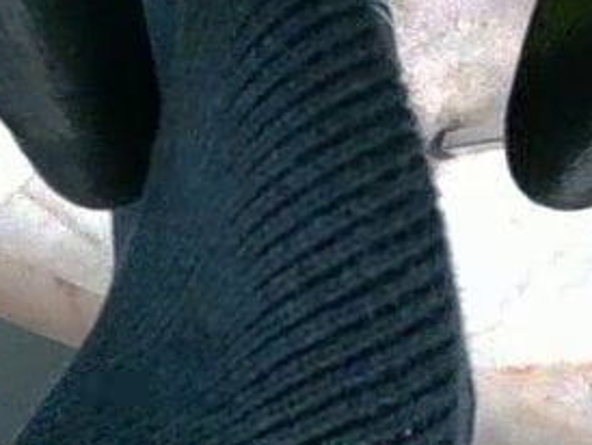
- depth at the point at (x=446, y=55) (cm): 87.6
- the point at (x=243, y=219) depth (from camera) (cm): 6.5
- distant one of the point at (x=264, y=214), the point at (x=39, y=279): point at (x=39, y=279)
- the point at (x=318, y=37) z distance from camera (cm): 6.5
- 3D dist the point at (x=318, y=37) to the point at (x=301, y=214) (cm): 1.4
- distance camera to the point at (x=301, y=214) (cm): 6.2
- estimated 3D distance, the point at (x=446, y=55) to the point at (x=264, y=214) (cm): 84.4
- the point at (x=383, y=361) camera depth (cm): 5.9
